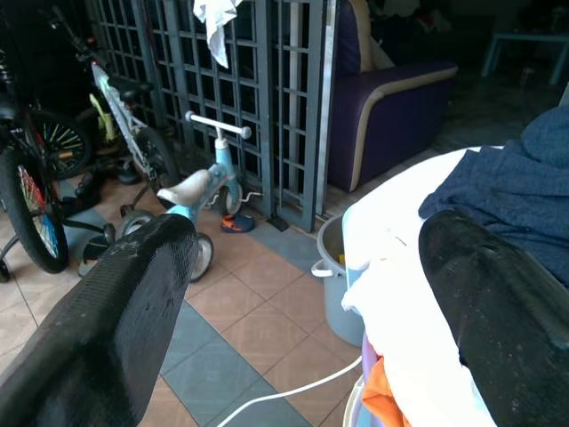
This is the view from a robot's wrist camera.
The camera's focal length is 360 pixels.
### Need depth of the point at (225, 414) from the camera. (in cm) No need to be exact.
89

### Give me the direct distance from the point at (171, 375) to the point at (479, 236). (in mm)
1054

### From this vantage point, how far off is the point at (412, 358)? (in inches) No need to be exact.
11

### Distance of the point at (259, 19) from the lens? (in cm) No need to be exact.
116

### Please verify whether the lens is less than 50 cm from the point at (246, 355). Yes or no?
No

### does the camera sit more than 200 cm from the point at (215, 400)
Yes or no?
No

